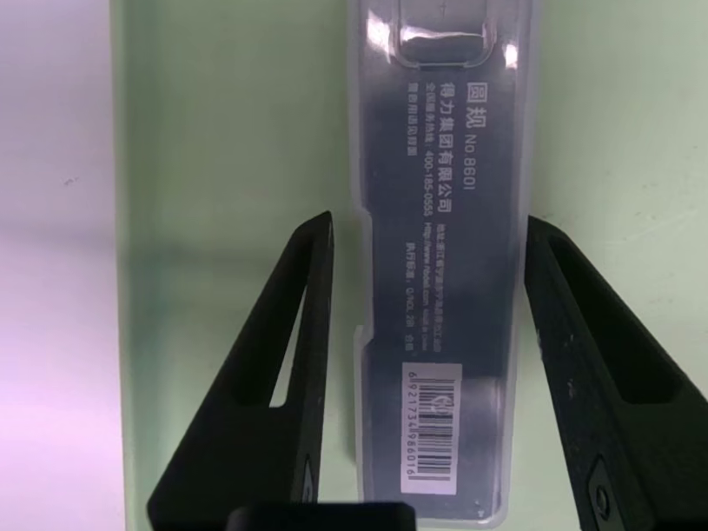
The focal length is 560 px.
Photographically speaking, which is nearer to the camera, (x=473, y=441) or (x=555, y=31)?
(x=555, y=31)

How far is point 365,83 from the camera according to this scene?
0.111 metres

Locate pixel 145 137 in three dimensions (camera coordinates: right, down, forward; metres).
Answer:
(-0.042, -0.026, 0.115)

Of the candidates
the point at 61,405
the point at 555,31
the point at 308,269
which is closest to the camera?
the point at 555,31

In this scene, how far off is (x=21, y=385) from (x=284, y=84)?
10.2 cm

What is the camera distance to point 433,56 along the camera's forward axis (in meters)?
0.107

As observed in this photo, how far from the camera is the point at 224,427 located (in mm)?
84

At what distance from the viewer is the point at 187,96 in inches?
4.32

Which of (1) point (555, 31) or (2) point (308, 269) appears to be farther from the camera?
(2) point (308, 269)

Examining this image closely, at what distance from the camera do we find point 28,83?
115 millimetres

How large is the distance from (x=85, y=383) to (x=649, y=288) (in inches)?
5.13

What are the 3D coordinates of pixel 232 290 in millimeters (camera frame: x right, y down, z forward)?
(-26, 5, 123)

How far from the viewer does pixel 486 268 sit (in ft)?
0.387

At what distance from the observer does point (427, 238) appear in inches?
4.63

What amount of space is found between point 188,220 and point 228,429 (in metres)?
0.052

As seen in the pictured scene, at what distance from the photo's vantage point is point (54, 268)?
0.425ft

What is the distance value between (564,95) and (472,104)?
0.018m
